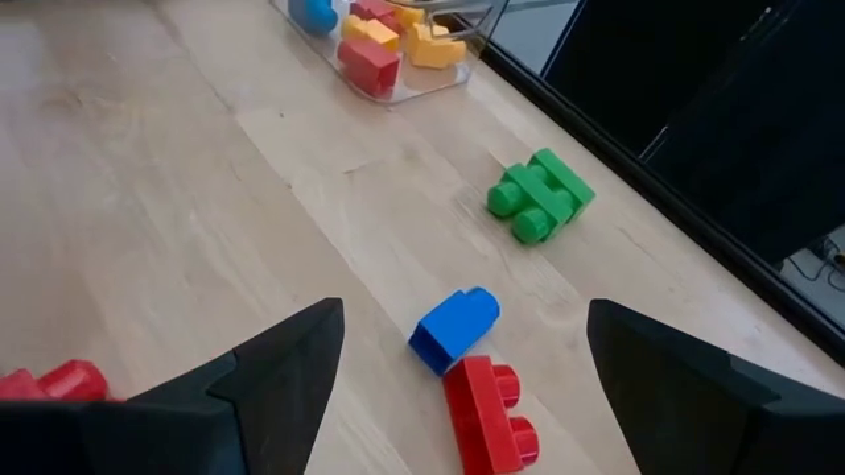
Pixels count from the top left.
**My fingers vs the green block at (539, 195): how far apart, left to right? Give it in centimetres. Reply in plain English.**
Roughly 8 cm to the right.

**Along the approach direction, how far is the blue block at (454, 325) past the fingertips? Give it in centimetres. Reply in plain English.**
Still 13 cm.

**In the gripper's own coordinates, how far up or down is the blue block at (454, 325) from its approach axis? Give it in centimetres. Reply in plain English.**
Roughly 9 cm down.

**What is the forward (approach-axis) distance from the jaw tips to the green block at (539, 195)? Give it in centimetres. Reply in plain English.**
25 cm or so.

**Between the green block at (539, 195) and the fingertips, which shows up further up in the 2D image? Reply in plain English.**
In the 2D image, the green block at (539, 195) appears further up.

